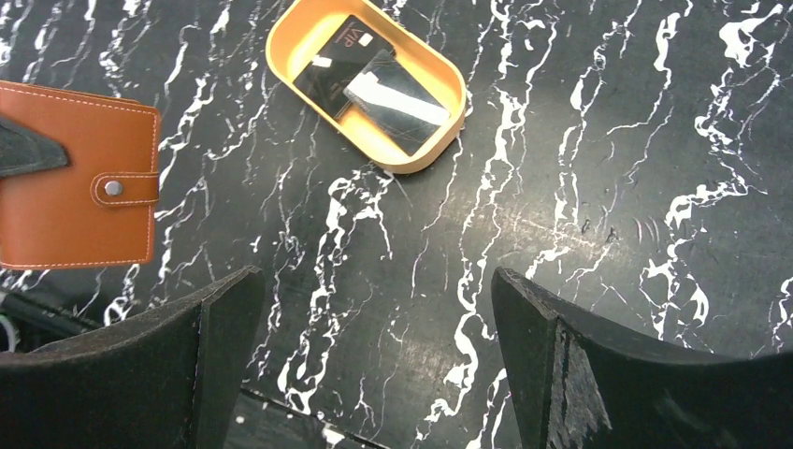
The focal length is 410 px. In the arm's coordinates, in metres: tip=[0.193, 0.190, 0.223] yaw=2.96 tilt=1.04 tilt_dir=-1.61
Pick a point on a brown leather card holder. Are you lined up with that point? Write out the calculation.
Brown leather card holder: at (78, 206)
Going straight down, the gripper lands at: (442, 284)
Offset right in the image ≈ -0.198 m
Offset up in the image ≈ 0.046 m
Image right, in the arm's axes = (cos(yaw), sin(yaw)) = (cos(2.96), sin(2.96)) = (-0.984, 0.181)
Image up, in the arm's axes = (-sin(yaw), cos(yaw)) = (-0.181, -0.984)
Move = offset right × image right + offset up × image up = -0.198 × (-0.984, 0.181) + 0.046 × (-0.181, -0.984) = (0.187, -0.081) m
Goal = tip + move = (0.193, 0.190) + (0.187, -0.081) = (0.380, 0.109) m
Distance to move = √(0.187² + (-0.081)²) = 0.204 m
Lined up (within 0.02 m)? 0.204 ≥ 0.02, so no
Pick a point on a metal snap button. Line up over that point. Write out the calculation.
Metal snap button: at (114, 187)
Going straight down, the gripper lands at: (442, 284)
Offset right in the image ≈ -0.182 m
Offset up in the image ≈ 0.059 m
Image right, in the arm's axes = (cos(yaw), sin(yaw)) = (cos(2.96), sin(2.96)) = (-0.984, 0.181)
Image up, in the arm's axes = (-sin(yaw), cos(yaw)) = (-0.181, -0.984)
Move = offset right × image right + offset up × image up = -0.182 × (-0.984, 0.181) + 0.059 × (-0.181, -0.984) = (0.168, -0.091) m
Goal = tip + move = (0.193, 0.190) + (0.168, -0.091) = (0.361, 0.099) m
Distance to move = √(0.168² + (-0.091)²) = 0.191 m
Lined up to begin with (within 0.02 m)? 0.191 ≥ 0.02, so no
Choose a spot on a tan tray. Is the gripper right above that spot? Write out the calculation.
Tan tray: at (304, 28)
Going straight down, the gripper lands at: (442, 284)
Offset right in the image ≈ -0.123 m
Offset up in the image ≈ 0.245 m
Image right, in the arm's axes = (cos(yaw), sin(yaw)) = (cos(2.96), sin(2.96)) = (-0.984, 0.181)
Image up, in the arm's axes = (-sin(yaw), cos(yaw)) = (-0.181, -0.984)
Move = offset right × image right + offset up × image up = -0.123 × (-0.984, 0.181) + 0.245 × (-0.181, -0.984) = (0.077, -0.263) m
Goal = tip + move = (0.193, 0.190) + (0.077, -0.263) = (0.270, -0.073) m
Distance to move = √(0.077² + (-0.263)²) = 0.274 m
Lined up (within 0.02 m)? 0.274 ≥ 0.02, so no
